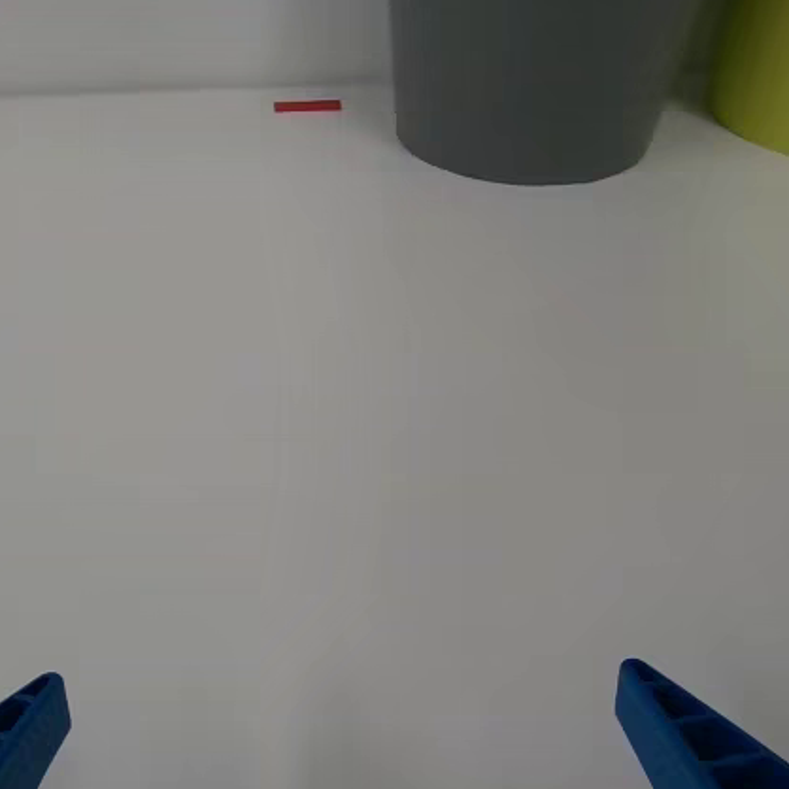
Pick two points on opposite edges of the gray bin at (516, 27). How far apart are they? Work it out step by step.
Physical size ~ 15.3 cm
Edge pixels: (393, 26), (688, 26)
Size in the image = 688 - 393 = 295 px
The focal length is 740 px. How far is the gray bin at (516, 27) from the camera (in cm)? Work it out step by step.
Depth = focal length * physical size / size in the image = 740 * 15.3 / 295 = 38.4 cm
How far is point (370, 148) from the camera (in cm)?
45.3
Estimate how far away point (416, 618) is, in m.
0.215
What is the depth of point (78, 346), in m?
0.312
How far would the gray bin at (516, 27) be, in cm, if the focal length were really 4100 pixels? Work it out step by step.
Depth = focal length * physical size / size in the image = 4100 * 15.3 / 295 = 212.6 cm
